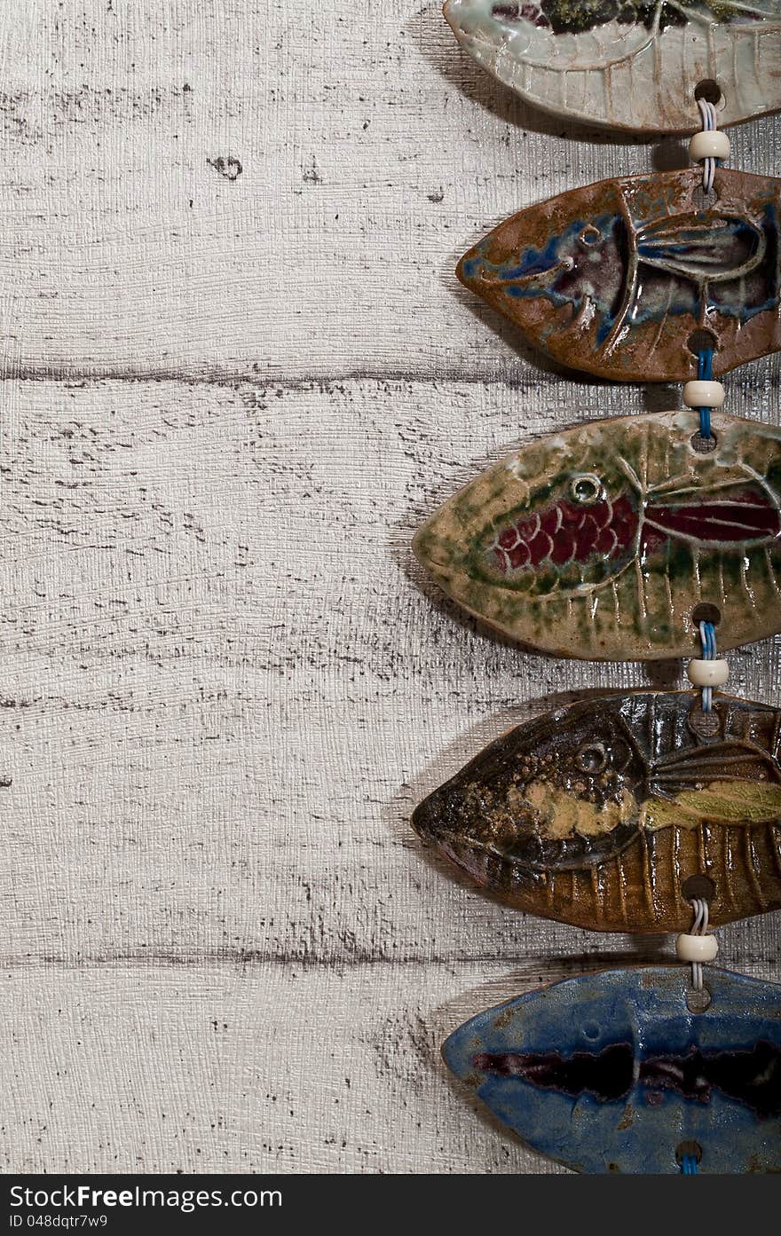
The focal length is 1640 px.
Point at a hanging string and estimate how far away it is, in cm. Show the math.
Position in the image: (708, 128)
Opposite edges: (706, 99), (709, 192)
Apparent size = sqrt((709 - 706)**2 + (192 - 99)**2) = 93 px
Actual size ~ 2.3 cm
Depth = focal length * actual size / apparent size = 1640 * 2.3 / 93 = 40.6 cm
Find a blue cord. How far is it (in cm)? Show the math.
Position in the image: (705, 377)
Opposite edges: (705, 348), (706, 439)
Apparent size = sqrt((706 - 705)**2 + (439 - 348)**2) = 91 px
Actual size ~ 2.3 cm
Depth = focal length * actual size / apparent size = 1640 * 2.3 / 91 = 41.5 cm
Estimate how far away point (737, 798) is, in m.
0.40
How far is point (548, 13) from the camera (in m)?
0.41
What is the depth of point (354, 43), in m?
0.43
